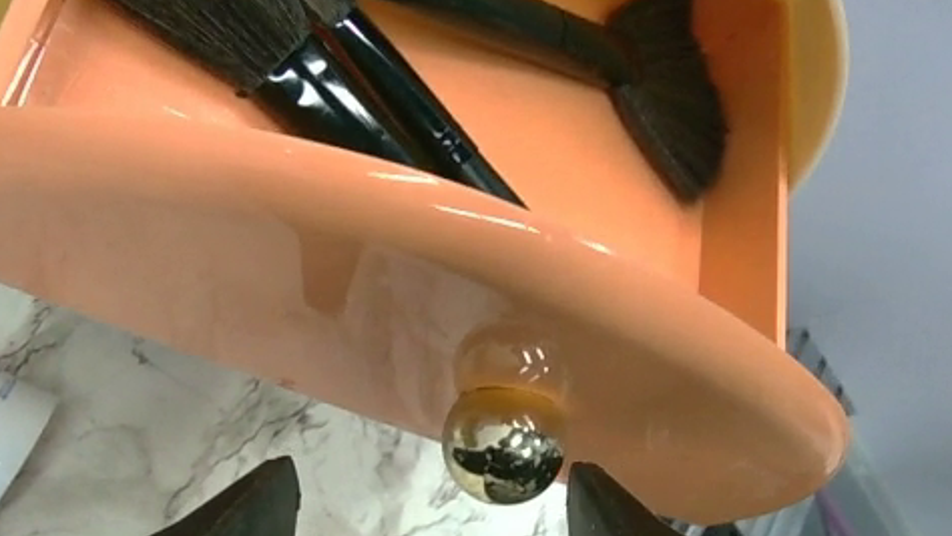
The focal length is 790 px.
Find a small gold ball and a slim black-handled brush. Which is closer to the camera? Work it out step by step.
Small gold ball: at (503, 432), depth ≈ 12.5 cm
Slim black-handled brush: at (225, 9), depth ≈ 14.9 cm
Compare the depths: 12.5 < 14.9
Answer: small gold ball
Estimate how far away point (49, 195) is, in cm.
10.1
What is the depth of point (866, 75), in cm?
50.0
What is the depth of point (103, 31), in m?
0.144
